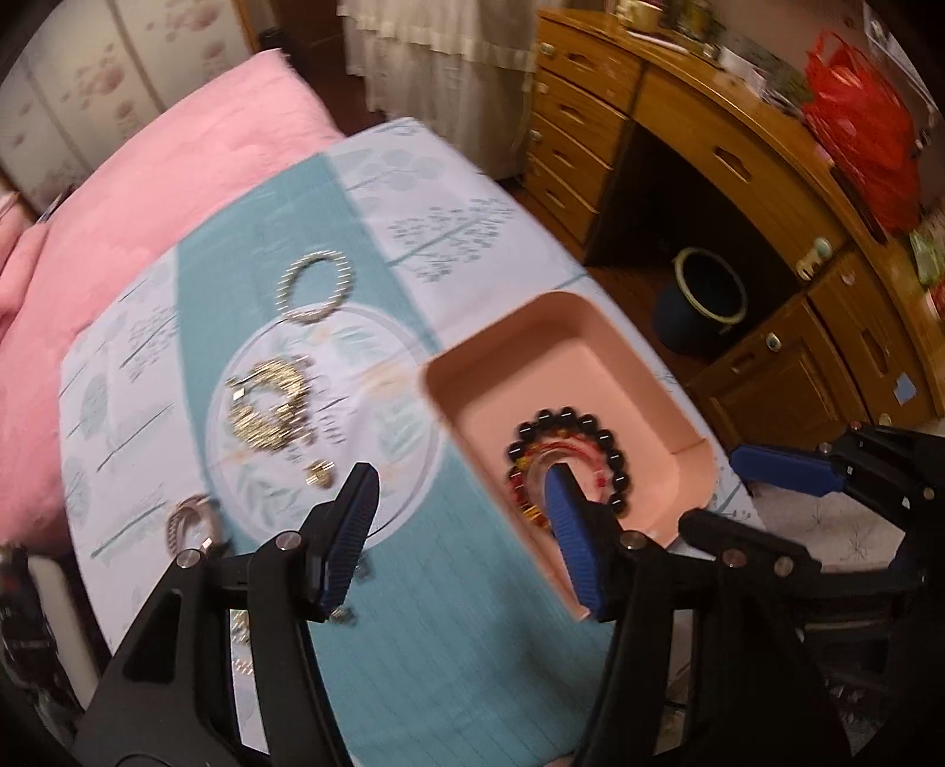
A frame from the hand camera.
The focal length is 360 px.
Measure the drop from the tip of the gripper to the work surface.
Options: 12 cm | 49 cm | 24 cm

12 cm

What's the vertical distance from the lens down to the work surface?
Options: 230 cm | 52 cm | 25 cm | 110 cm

25 cm

